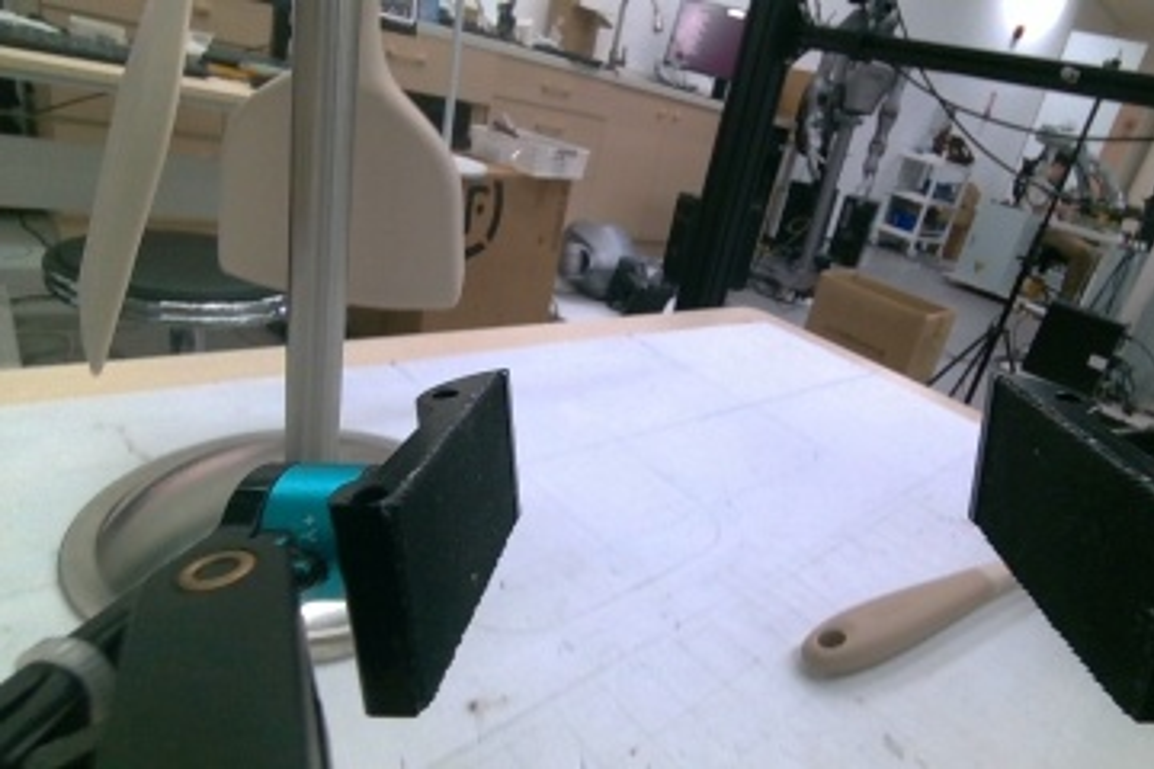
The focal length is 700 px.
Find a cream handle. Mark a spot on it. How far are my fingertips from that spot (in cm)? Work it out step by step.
Where the fingertips would meet: pixel (739, 429), depth: about 11.4 cm
Cream handle: pixel (889, 623), depth: about 28.5 cm
Forward = object depth - fingertip depth = 28.5 - 11.4 = 17.1 cm
Right of the fingertips: about 7.6 cm
Down from the fingertips: about 9.1 cm
Total distance = sqrt(forward^2 + right^2 + down^2) = sqrt(17.1^2 + 7.6^2 + 9.1^2) = 20.8 cm
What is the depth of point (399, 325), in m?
1.832
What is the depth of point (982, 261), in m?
4.815
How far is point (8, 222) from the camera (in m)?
2.037
